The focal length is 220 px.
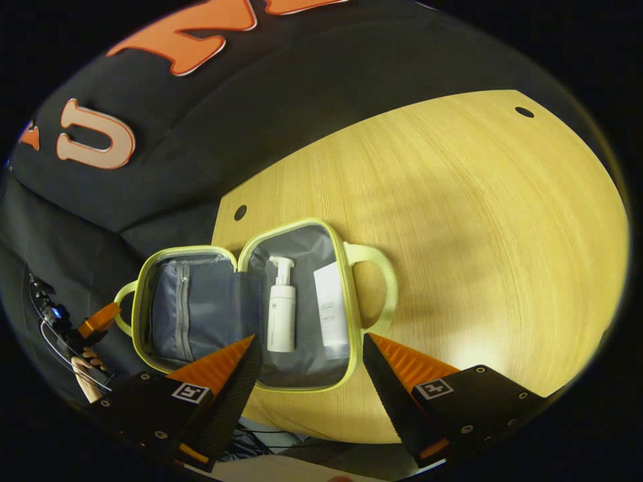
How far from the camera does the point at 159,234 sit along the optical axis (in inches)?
22.64

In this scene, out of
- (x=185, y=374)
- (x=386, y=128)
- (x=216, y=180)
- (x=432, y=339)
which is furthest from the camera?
(x=216, y=180)

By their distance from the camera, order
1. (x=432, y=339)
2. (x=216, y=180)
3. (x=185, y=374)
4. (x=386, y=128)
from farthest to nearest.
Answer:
(x=216, y=180), (x=386, y=128), (x=432, y=339), (x=185, y=374)

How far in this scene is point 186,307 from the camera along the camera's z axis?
351 millimetres

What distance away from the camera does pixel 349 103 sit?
0.409 metres

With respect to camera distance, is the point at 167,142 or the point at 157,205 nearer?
the point at 167,142

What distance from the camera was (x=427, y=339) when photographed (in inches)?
9.90

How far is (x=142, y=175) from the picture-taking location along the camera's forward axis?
0.377m

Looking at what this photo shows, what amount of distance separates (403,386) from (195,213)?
703 millimetres

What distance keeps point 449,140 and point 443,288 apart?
33.1cm

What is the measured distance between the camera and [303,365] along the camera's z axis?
0.945 feet

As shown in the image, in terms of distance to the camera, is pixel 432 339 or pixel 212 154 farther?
pixel 212 154

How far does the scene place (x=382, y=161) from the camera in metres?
0.405

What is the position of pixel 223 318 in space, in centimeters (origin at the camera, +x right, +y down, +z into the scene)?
(-18.2, 16.5, 34.7)

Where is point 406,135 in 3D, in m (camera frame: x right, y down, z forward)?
(0.190, -0.263, 0.393)

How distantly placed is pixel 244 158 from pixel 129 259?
55.5 centimetres

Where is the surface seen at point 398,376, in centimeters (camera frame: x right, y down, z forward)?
(4.2, 7.9, 8.5)

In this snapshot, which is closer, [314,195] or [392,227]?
[392,227]

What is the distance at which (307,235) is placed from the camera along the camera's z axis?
35.0cm

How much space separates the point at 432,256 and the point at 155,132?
0.611m

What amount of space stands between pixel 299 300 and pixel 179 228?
53.1 cm

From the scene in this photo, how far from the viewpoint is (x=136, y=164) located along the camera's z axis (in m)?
0.345

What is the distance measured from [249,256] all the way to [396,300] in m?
0.276
